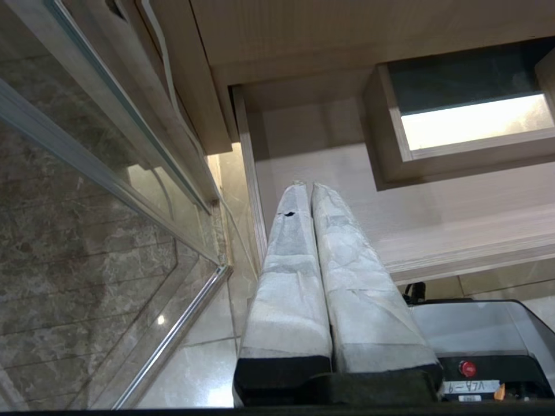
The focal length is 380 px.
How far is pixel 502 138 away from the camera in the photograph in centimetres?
64.8

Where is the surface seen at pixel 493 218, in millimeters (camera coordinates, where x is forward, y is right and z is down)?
(737, 423, 20)

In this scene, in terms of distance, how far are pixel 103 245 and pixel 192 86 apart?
512 mm

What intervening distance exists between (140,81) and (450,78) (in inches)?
27.64

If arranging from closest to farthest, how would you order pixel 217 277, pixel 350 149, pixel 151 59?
1. pixel 151 59
2. pixel 350 149
3. pixel 217 277

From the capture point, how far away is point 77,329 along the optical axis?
0.822 metres

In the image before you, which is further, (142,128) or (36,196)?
(36,196)

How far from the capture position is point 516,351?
67.9cm

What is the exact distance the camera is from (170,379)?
2.678 feet

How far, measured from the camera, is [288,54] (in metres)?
0.541

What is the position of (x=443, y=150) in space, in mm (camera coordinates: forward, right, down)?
(639, 279, -98)

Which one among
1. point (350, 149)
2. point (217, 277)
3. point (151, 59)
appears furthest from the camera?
point (217, 277)

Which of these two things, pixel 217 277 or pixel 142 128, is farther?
pixel 217 277

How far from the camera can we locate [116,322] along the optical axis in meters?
0.829

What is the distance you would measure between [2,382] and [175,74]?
0.775 metres

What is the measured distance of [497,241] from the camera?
2.385ft

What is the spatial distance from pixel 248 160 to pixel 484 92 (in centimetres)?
59.3

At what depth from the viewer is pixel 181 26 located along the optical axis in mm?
443

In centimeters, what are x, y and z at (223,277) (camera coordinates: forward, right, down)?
(87.3, -13.2, 16.3)

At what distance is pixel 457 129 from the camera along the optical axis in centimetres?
81.0

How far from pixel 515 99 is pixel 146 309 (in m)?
0.956

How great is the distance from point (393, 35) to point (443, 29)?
0.081 meters
